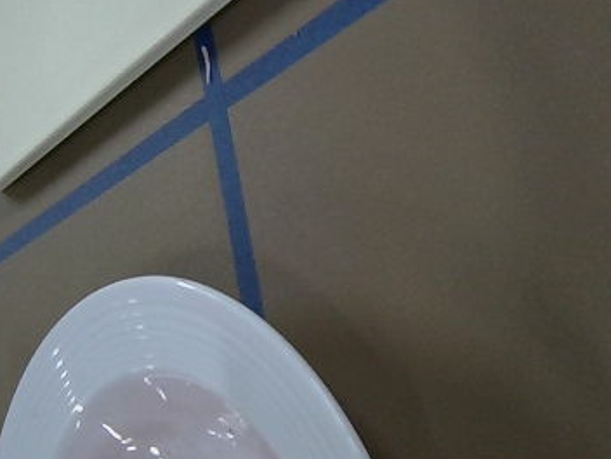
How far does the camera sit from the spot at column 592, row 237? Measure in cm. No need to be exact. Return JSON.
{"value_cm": 19}

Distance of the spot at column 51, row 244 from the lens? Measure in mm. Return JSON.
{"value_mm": 373}

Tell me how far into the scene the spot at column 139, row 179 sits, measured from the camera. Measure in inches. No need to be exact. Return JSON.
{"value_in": 13}

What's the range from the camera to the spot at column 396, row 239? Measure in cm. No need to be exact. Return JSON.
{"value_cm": 23}

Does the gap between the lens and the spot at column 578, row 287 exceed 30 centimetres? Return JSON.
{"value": false}

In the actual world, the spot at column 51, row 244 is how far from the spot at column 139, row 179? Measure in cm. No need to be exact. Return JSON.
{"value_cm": 8}

